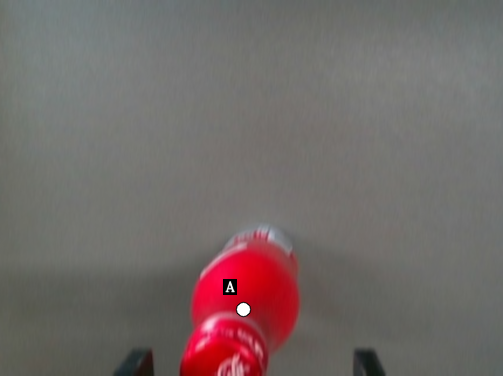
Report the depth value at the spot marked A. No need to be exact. 6in
